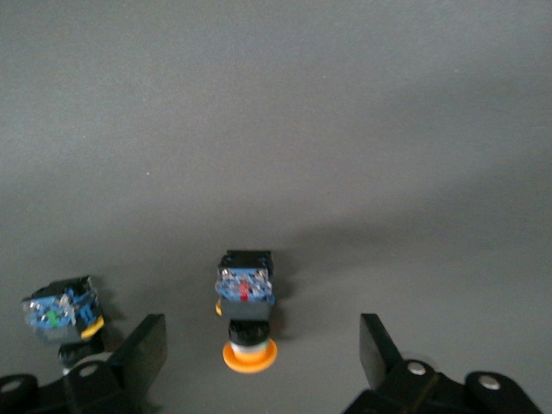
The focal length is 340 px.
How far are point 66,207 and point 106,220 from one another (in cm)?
3.0

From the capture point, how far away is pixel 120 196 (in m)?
0.234

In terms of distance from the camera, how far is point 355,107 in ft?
0.681

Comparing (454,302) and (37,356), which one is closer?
(454,302)

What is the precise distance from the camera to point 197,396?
286 mm

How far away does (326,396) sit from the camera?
0.912 feet

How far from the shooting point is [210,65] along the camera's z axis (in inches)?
8.06

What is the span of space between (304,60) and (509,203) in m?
0.164

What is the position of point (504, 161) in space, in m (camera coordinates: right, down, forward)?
(0.145, -0.030, 0.212)

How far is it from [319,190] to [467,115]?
0.102 metres

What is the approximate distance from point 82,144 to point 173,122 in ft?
0.218

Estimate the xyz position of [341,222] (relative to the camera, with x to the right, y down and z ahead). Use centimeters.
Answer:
(4.4, 1.0, 23.1)

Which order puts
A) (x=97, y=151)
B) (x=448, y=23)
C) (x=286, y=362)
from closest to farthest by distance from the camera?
(x=448, y=23) → (x=97, y=151) → (x=286, y=362)

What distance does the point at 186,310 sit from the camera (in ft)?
0.854

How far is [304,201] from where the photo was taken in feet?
0.748

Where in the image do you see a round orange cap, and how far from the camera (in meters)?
(247, 361), 0.235 meters

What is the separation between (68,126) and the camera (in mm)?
221
